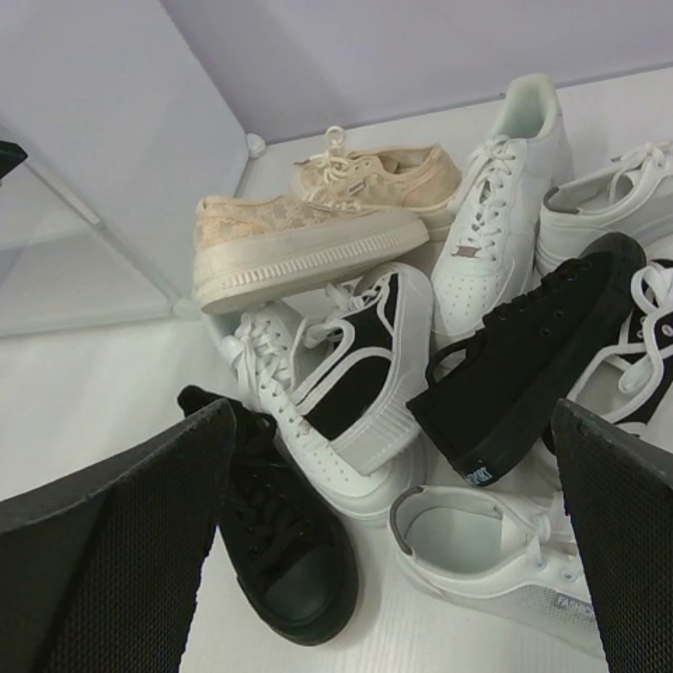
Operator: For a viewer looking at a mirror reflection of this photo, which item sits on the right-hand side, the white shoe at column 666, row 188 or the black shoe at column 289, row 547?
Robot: The black shoe.
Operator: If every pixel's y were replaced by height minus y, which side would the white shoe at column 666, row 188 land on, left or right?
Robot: Right.
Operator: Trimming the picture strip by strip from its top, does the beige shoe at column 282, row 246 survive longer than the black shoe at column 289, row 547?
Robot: No.
